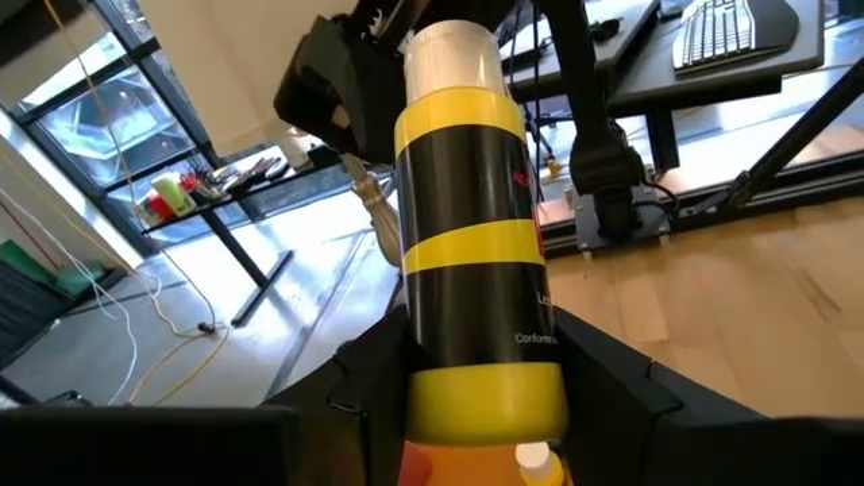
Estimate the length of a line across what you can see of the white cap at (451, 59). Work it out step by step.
Actual size ≈ 2.4 cm
Edge pixels: (406, 64), (498, 55)
Size in the image = sqrt((498 - 406)^2 + (64 - 55)^2) = 92 px
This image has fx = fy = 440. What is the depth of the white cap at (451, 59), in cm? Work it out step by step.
Depth = focal length * actual size / size in the image = 440 * 2.4 / 92 = 11.5 cm
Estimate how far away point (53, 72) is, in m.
3.475
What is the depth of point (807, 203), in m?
0.562
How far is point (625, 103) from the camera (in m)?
0.919
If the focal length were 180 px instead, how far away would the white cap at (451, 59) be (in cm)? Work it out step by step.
Depth = focal length * actual size / size in the image = 180 * 2.4 / 92 = 4.7 cm
